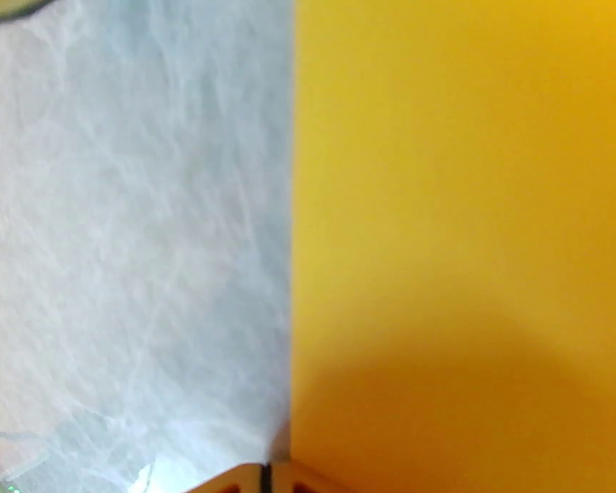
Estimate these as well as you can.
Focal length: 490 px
> Which one is closer to the lens, the point at (400, 181) or the point at (40, 211), in this image?
the point at (400, 181)
> Which one is closer to the lens, the point at (150, 296) or the point at (20, 211), in this image?
the point at (150, 296)
> Which one is closer to the lens, the point at (153, 60) or the point at (21, 212), in this image?
the point at (153, 60)
> How far is the point at (2, 64) from where the picture was taken, in cm?
10.9 centimeters
> How distant is the point at (153, 60) from the point at (150, 296), in cm?
4.8 centimeters
> How much is the distance from the point at (21, 212) to the point at (400, 181), in cm?
11.1 centimeters
